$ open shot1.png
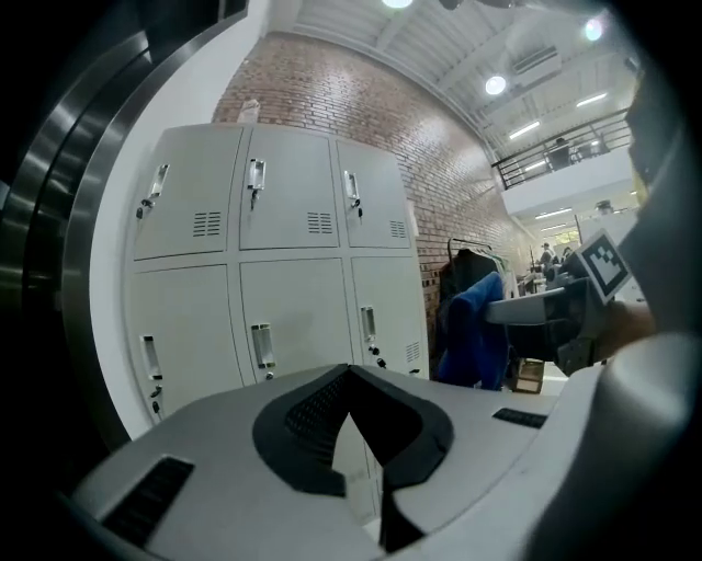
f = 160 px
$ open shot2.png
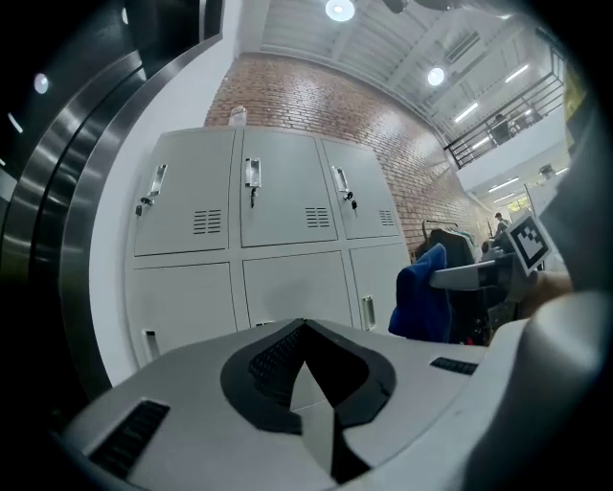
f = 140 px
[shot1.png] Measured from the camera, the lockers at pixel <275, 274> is thirty-eight centimetres away.
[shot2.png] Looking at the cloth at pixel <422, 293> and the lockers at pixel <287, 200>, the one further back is the lockers.
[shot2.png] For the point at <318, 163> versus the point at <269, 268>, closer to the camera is the point at <269, 268>.
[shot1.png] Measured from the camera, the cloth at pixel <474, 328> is fifteen centimetres away.
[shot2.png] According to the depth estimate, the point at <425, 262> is seventeen centimetres from the camera.
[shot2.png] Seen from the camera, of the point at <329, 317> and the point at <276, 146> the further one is the point at <276, 146>.
